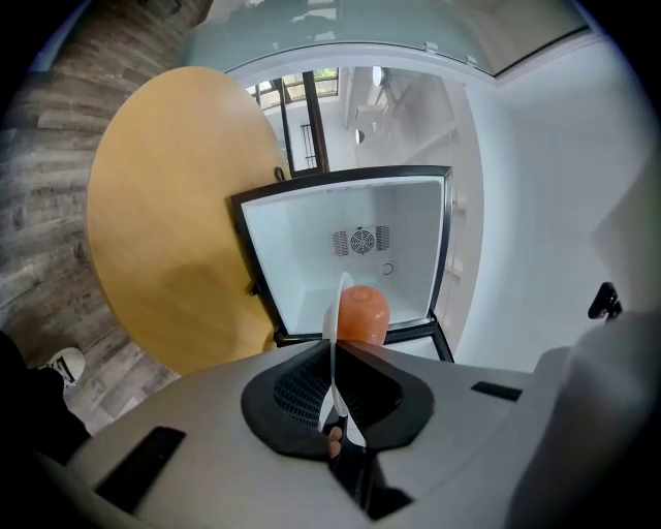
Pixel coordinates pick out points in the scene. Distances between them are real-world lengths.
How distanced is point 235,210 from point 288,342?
369 millimetres

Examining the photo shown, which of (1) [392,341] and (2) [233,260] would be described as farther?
(1) [392,341]

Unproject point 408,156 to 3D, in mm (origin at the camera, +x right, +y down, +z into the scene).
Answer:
(2084, -2907, 3494)

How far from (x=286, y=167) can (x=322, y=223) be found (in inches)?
20.19

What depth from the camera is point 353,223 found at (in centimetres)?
50.9

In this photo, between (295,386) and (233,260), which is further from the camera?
(233,260)

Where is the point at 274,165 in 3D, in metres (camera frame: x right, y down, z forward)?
(-0.246, -0.420, 0.583)

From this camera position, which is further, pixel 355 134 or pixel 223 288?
pixel 355 134

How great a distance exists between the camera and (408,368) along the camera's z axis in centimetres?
6.5

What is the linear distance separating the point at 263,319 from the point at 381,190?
51.9 centimetres

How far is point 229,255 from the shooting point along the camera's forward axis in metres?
0.295

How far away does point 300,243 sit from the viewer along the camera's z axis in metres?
0.536

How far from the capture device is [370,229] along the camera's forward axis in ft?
1.700

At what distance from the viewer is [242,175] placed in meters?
0.352

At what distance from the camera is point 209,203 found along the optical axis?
9.47 inches

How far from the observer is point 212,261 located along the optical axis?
0.244 metres

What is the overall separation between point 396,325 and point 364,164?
4480 mm

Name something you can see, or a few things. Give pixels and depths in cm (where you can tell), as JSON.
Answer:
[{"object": "plate", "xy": [334, 355], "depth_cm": 10.0}, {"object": "sausage", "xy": [362, 314]}]
